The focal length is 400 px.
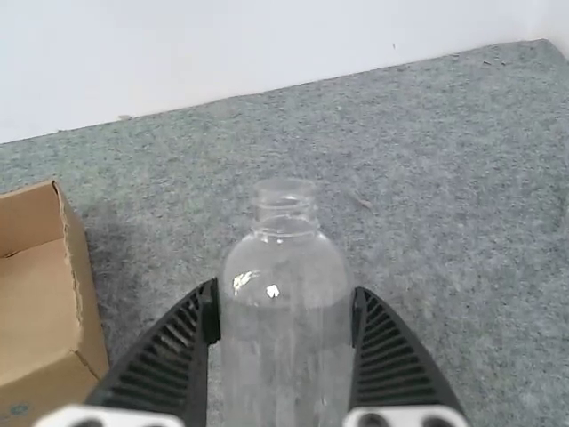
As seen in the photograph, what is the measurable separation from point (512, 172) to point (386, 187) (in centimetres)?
11.7

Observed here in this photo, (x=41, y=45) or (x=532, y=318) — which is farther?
(x=41, y=45)

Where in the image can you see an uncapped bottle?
(284, 267)

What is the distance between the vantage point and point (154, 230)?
335 millimetres

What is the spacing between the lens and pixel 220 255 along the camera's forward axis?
0.312 meters

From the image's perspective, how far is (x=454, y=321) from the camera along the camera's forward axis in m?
0.263

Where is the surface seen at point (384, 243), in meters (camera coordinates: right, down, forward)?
(0.072, 0.023, 0.313)

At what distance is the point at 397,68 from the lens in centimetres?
51.9

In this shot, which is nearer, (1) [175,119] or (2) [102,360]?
(2) [102,360]

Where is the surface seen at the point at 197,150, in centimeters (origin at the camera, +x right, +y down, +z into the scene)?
(-9.8, -6.6, 41.3)

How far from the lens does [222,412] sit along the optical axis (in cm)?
21.0

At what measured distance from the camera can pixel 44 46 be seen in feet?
1.299

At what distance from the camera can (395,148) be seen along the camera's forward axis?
0.400 m

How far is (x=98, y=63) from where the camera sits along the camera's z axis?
421 mm

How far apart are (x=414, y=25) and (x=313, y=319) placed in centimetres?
48.2

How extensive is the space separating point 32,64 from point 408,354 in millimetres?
461

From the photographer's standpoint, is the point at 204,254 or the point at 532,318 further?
the point at 204,254

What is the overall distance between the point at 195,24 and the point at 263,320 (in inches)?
15.37
